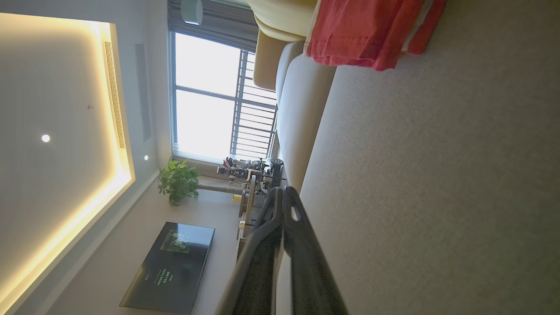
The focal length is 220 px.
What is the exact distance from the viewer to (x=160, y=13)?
3.209 metres

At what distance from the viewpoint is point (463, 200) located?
0.445ft

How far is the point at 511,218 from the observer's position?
0.366 ft

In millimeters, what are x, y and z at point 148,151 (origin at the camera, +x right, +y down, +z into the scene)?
(-2513, -452, 4065)

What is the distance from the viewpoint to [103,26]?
2466 millimetres

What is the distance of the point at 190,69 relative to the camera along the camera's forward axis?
3.857 metres

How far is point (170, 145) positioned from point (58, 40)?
242.1 cm

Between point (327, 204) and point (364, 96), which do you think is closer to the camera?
point (364, 96)

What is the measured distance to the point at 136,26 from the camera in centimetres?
301.6

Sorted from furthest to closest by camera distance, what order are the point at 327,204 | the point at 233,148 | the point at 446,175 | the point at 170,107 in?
the point at 233,148, the point at 170,107, the point at 327,204, the point at 446,175

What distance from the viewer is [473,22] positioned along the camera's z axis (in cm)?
13.7

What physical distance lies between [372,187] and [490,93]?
0.119 m

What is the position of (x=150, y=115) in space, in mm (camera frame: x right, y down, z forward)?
(-2392, -1102, 3939)

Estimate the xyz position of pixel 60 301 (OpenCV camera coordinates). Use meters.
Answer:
(-2.419, 1.387, 2.226)

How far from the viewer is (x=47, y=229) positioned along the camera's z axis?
2.258 metres

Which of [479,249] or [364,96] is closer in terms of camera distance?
[479,249]

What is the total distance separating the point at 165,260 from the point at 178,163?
1.828 m

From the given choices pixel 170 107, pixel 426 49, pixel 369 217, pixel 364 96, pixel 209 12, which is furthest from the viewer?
pixel 170 107

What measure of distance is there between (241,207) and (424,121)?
348.2cm

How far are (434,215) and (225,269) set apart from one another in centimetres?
311.3

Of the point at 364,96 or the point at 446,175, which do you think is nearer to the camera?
the point at 446,175

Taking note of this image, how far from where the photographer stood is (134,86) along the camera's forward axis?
10.750 feet

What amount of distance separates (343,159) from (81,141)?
11.255 ft
